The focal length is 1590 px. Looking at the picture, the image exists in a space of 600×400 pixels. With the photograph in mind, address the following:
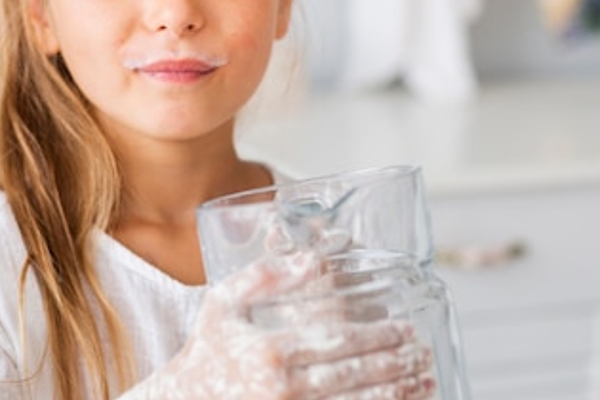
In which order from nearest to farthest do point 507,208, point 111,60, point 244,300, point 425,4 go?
point 244,300
point 111,60
point 507,208
point 425,4

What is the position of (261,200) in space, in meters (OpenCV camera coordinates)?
(-0.02, 0.00, 0.72)

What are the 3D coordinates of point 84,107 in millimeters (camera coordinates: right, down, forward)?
(-133, -57, 987)

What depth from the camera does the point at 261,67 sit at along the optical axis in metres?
0.92

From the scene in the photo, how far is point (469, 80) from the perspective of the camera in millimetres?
2198

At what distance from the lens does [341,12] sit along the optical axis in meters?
2.25

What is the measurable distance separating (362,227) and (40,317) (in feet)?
0.89

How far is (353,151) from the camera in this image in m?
1.83

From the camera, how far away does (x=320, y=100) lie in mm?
2178

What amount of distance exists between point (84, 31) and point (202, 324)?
285 millimetres

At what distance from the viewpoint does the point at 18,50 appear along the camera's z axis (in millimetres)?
1011

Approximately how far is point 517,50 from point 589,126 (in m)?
0.36

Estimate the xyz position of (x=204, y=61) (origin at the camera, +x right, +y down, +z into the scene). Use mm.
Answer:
(-53, -77, 886)

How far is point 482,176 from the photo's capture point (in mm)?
1767

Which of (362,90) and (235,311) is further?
(362,90)

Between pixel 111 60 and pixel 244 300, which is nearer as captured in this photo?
pixel 244 300

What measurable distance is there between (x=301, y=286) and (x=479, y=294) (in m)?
1.18

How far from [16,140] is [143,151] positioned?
0.08m

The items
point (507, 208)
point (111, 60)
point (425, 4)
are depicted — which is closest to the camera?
point (111, 60)

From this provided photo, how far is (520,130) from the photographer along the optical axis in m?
1.99

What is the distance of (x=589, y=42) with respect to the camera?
238 cm

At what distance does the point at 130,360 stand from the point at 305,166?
82cm

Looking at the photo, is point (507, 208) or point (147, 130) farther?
point (507, 208)
